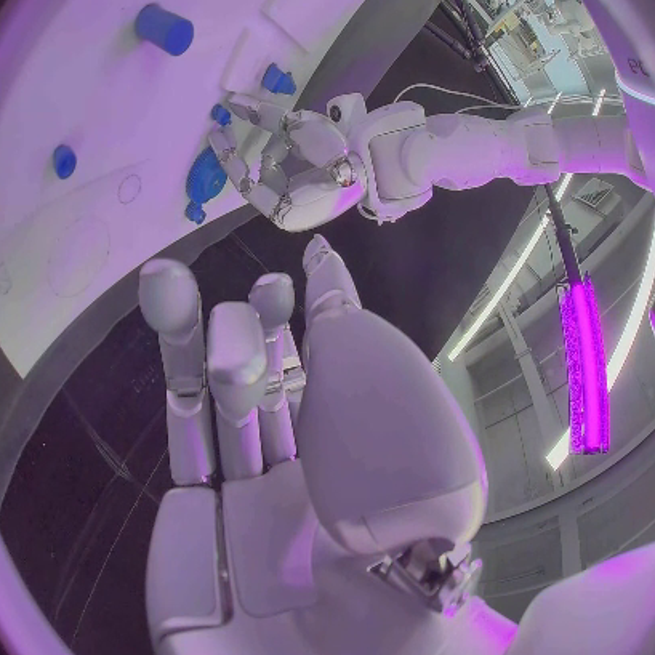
Prompt: Depth of the point at (242, 104) from the viewer? Give it in cm.
Response: 16.0

Prompt: Depth of the point at (492, 364) from the viewer? Give it in cm.
Response: 225.0

Prompt: Depth of the point at (495, 250) from the viewer? Give it in cm.
Response: 87.7

